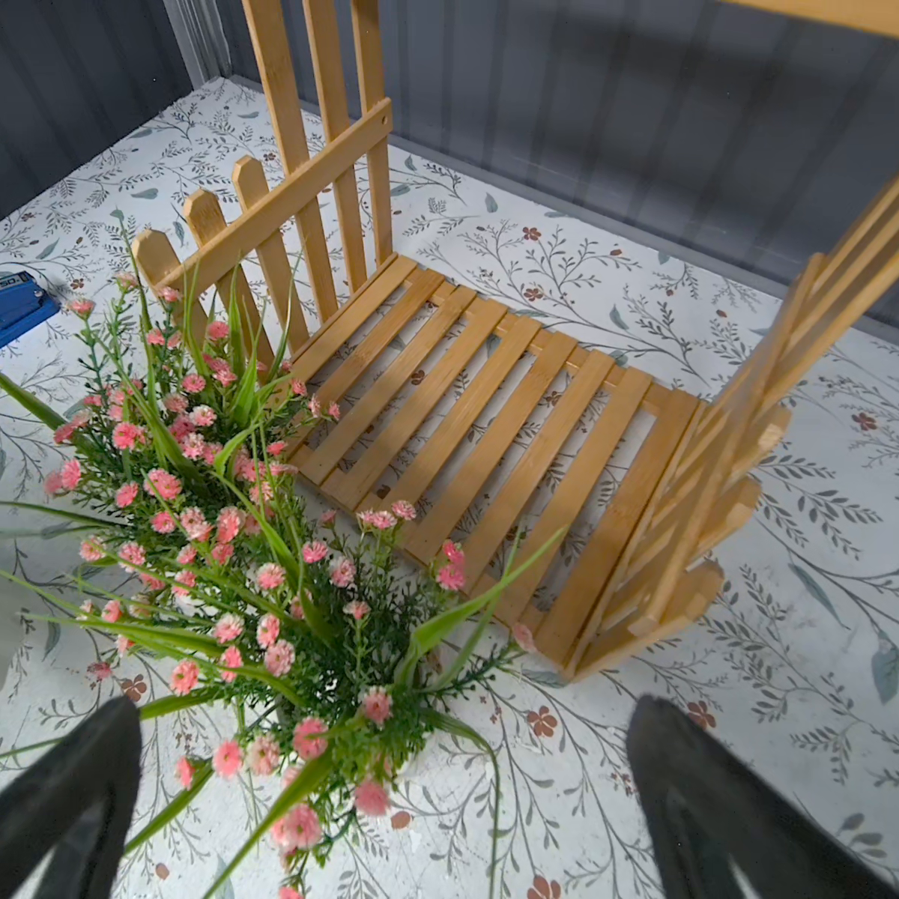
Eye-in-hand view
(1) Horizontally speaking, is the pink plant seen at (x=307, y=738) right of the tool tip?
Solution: No
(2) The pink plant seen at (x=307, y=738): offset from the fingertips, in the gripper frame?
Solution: Left 2.9 cm, then down 6.0 cm, then forward 4.1 cm
